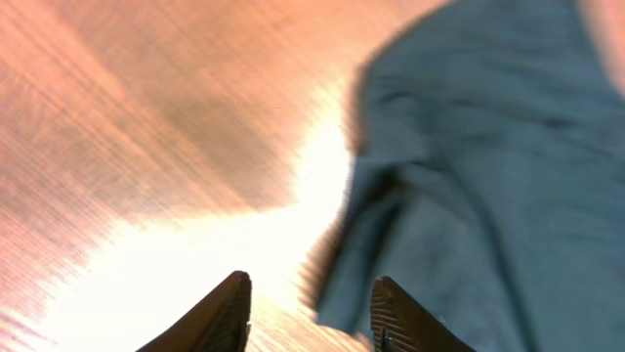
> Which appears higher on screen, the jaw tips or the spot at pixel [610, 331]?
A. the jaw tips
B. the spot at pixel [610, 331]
A. the jaw tips
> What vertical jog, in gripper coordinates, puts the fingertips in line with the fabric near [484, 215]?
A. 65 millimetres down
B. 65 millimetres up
A. 65 millimetres down
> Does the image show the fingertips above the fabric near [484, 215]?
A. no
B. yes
A. no
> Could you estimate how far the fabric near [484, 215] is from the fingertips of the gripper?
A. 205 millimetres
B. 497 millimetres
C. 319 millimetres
A. 205 millimetres
